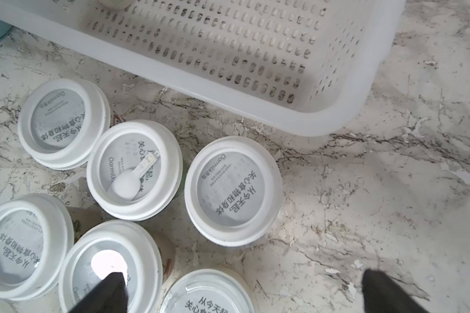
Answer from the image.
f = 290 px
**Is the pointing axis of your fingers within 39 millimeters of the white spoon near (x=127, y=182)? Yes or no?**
no

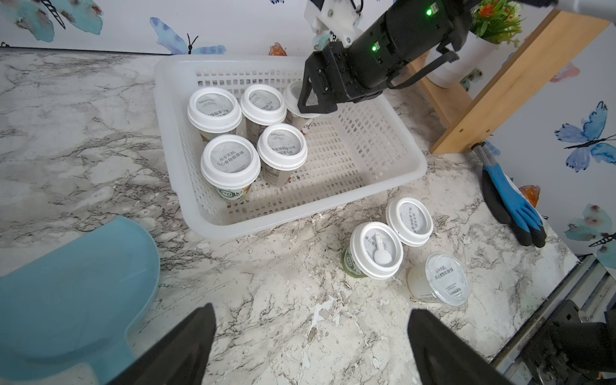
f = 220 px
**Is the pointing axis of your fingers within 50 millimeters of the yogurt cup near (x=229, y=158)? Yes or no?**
no

